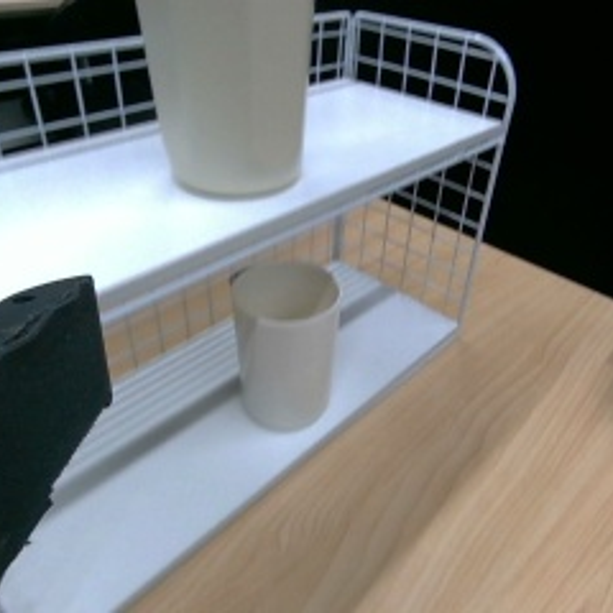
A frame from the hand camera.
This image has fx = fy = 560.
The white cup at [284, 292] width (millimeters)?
I'd estimate 61 millimeters.

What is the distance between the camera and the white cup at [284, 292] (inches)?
I'd estimate 15.2 inches.

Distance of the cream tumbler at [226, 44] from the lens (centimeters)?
23.5 centimeters from the camera.

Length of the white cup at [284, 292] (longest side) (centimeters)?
My estimate is 11.5 centimeters.

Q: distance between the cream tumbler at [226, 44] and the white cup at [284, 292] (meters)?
About 0.182 meters apart.

